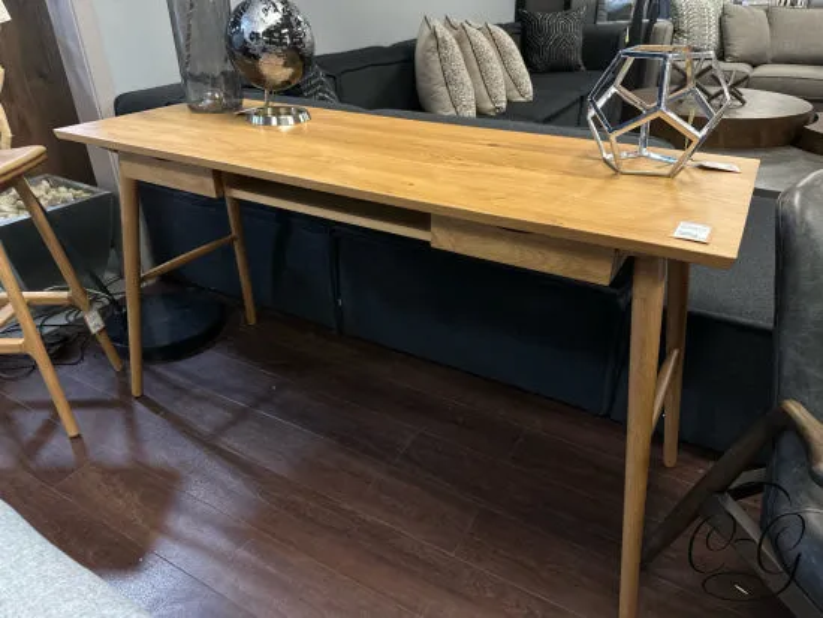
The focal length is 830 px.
Which has the larger depth value, the globe stand located at x=277, y=114 or the point at x=766, y=75?
the point at x=766, y=75
I'd like to know the distance between the white price tag located at x=719, y=166 and the globe stand located at x=277, y=114. [cm] A rough figure will do. Spell it out.
one hundred seventeen centimetres
Checking: how far is the white price tag located at x=719, y=166 from my camera right now, in cm? A rough figure will do. Spell it out.
one hundred eighty centimetres
I need to know: is the point at x=288, y=319 nearer the camera than the beige throw pillow located at x=442, y=72 is?
yes
